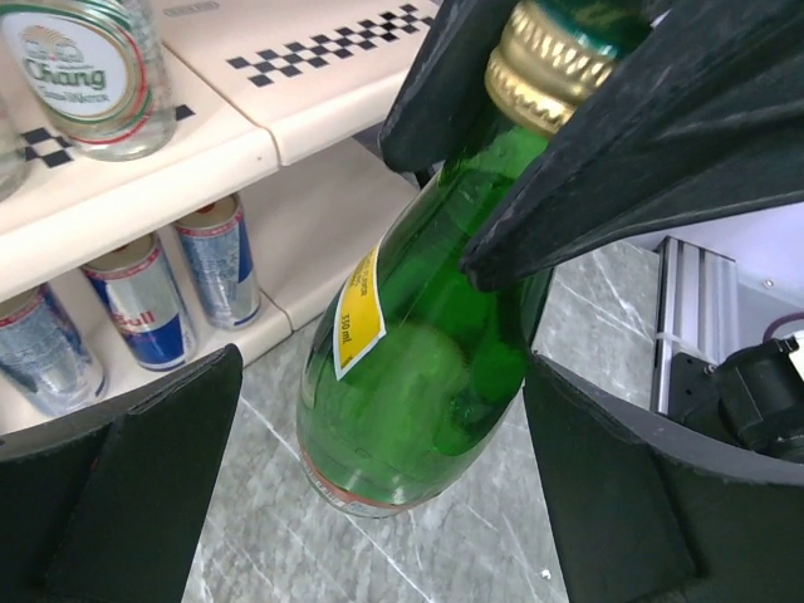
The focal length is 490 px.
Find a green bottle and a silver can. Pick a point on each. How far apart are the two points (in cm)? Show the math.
Green bottle: at (417, 361), depth ≈ 11.8 cm
Silver can: at (214, 235), depth ≈ 34.5 cm
Offset in the image plane ≈ 14.9 cm
Depth offset = 34.5 − 11.8 = 22.7 cm
Straight-line distance = √(offset in the image plane² + depth offset²) = √(14.9² + 22.7²) = 27.2 cm
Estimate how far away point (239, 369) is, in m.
0.154
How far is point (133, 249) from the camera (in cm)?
31.9
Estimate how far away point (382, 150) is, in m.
0.101
